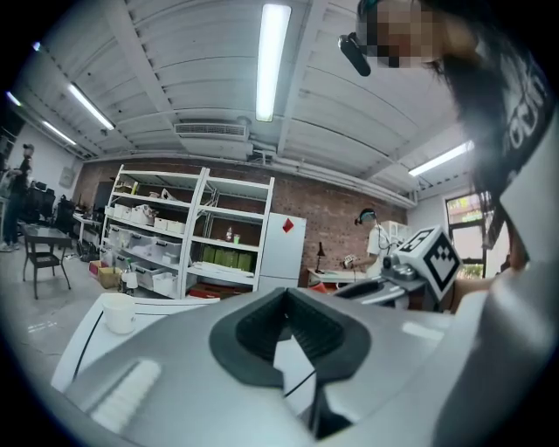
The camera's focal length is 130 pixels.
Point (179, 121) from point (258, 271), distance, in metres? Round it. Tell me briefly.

Point (179, 121) and point (258, 271) are 2.9 m apart.

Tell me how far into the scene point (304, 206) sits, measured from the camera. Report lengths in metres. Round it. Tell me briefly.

Point (304, 206) is at a depth of 2.6 m.

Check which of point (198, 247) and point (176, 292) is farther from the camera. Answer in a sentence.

In terms of distance to the camera, between point (198, 247) and point (176, 292) the larger belongs to point (198, 247).

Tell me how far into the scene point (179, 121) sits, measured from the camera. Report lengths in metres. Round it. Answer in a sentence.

In this image, the depth of point (179, 121) is roughly 1.7 m.

